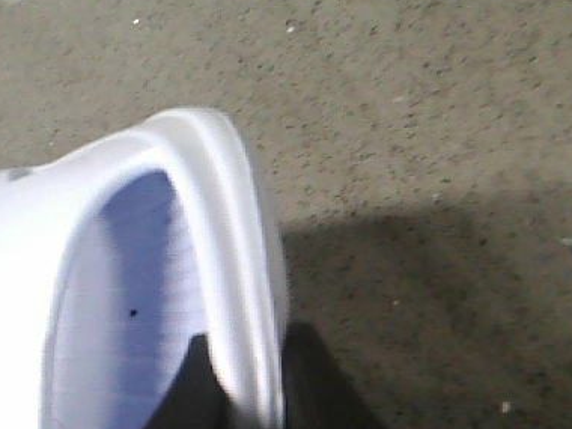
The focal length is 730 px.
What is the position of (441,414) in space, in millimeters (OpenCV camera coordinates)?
(54, 69, 262)

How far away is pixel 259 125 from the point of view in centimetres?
38.0

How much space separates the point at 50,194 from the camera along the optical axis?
139 millimetres

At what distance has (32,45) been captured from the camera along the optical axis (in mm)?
564

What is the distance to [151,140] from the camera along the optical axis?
0.125 m

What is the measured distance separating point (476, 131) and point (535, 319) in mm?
85

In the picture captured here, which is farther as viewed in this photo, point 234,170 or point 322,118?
point 322,118

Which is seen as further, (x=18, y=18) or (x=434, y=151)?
(x=18, y=18)

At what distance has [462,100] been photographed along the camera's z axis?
1.044 ft

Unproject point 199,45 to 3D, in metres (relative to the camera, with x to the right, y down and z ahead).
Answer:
(-0.053, -0.102, 0.442)

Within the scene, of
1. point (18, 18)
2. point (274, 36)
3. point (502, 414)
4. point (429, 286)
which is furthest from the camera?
point (18, 18)

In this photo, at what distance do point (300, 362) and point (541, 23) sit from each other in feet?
0.850

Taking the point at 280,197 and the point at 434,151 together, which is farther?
the point at 280,197

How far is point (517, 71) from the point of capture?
0.310 m

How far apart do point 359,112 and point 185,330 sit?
219 mm

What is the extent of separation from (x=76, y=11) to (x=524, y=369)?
17.09 inches

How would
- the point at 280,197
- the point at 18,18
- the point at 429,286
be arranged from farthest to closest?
1. the point at 18,18
2. the point at 280,197
3. the point at 429,286

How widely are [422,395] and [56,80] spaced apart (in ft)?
1.196

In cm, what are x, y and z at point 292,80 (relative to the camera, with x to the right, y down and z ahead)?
(0.4, -7.0, 38.2)

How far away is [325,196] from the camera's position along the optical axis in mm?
335

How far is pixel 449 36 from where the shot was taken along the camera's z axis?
0.339 metres

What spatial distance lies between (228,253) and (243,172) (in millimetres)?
14

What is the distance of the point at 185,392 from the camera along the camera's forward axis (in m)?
0.094
